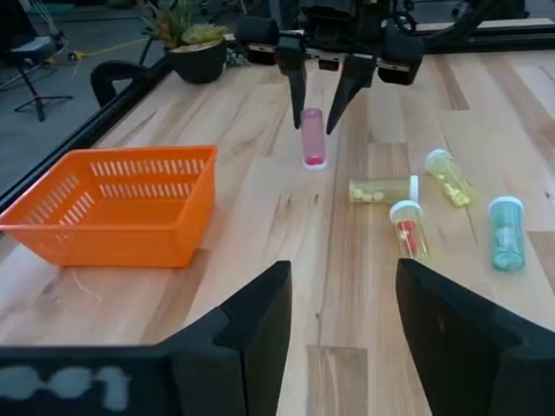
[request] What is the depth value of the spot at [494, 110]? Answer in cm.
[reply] 45.2 centimetres, roughly.
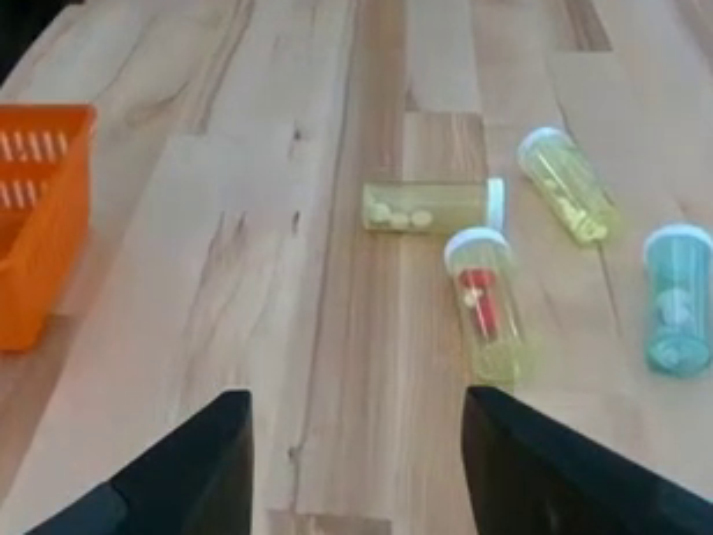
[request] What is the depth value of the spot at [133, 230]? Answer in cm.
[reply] 35.4 centimetres, roughly.
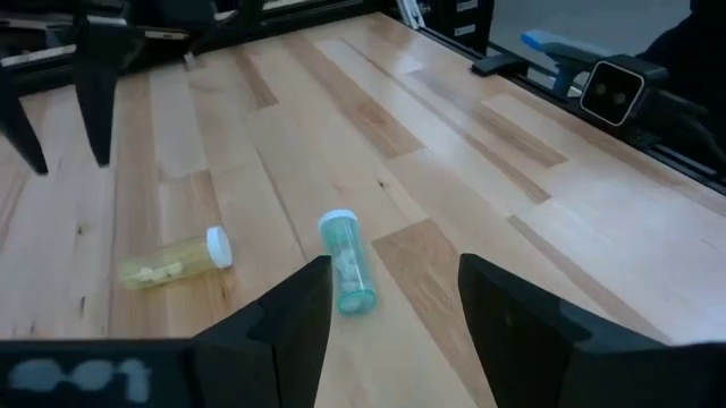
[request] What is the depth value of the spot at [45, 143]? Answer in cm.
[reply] 37.8 centimetres, roughly.
